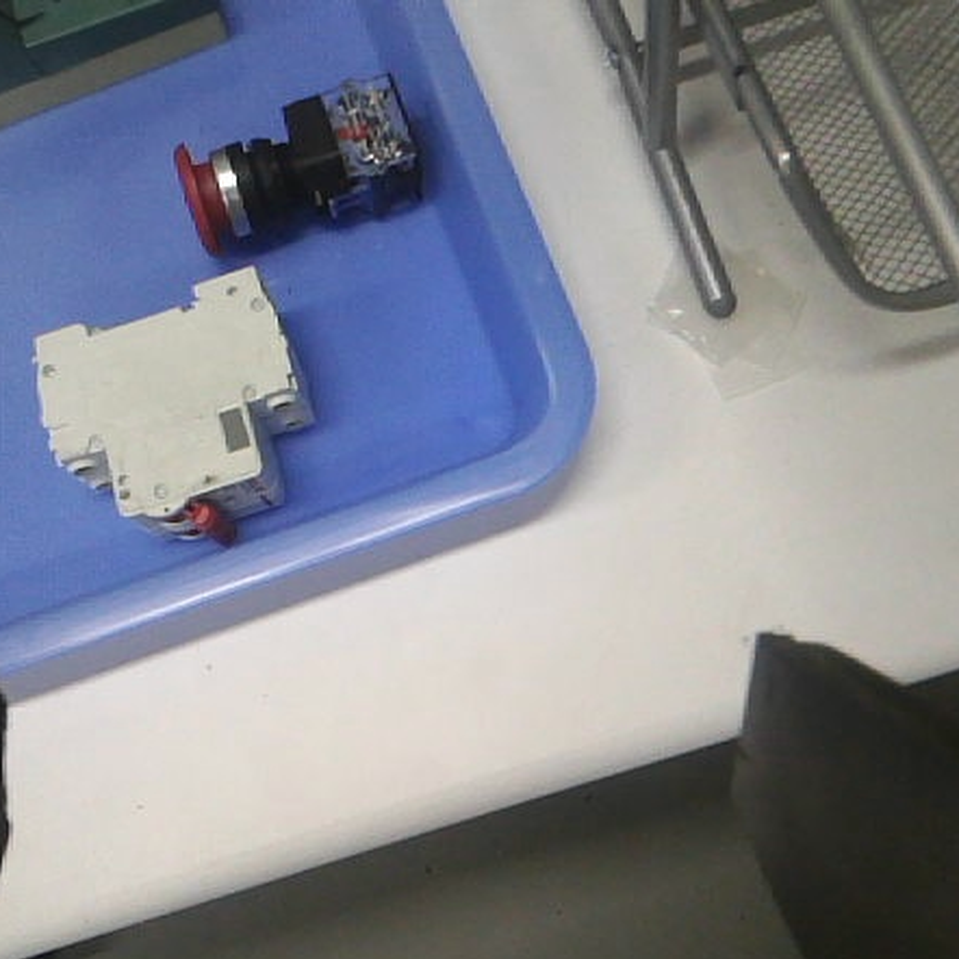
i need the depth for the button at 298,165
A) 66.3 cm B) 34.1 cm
B)
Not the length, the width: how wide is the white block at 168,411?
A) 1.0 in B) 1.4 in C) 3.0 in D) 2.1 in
C)
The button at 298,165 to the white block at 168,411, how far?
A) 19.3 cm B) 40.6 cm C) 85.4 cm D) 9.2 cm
D)
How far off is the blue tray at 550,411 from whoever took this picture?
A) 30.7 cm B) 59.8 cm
A)
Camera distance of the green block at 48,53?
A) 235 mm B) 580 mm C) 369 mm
C)
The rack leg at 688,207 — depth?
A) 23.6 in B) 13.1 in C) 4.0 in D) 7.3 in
B)
